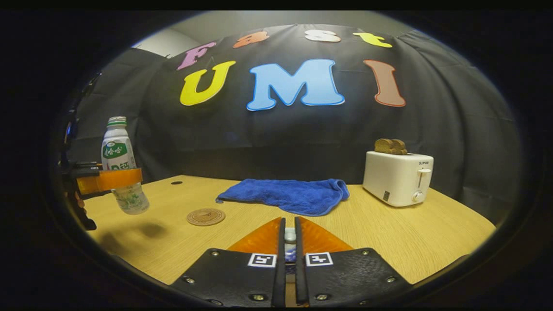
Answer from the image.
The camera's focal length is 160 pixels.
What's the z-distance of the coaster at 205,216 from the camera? 0.339 meters
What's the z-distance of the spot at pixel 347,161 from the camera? 0.558 meters
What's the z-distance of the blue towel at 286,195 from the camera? 0.483 meters
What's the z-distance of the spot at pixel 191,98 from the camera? 0.729 meters
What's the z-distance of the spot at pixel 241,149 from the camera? 0.682 meters
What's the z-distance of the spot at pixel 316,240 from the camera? 0.089 meters
